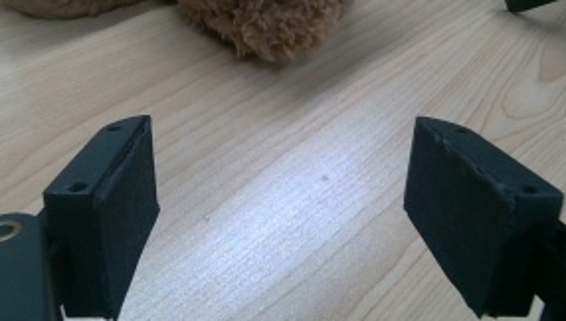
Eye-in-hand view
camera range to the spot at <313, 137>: 20.9 cm
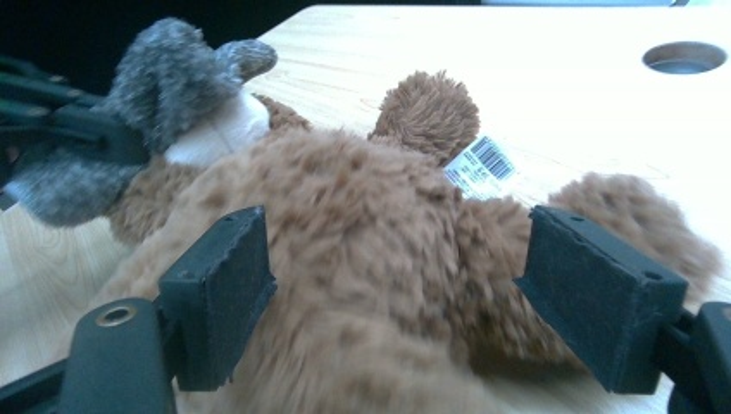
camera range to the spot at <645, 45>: 30.6 cm
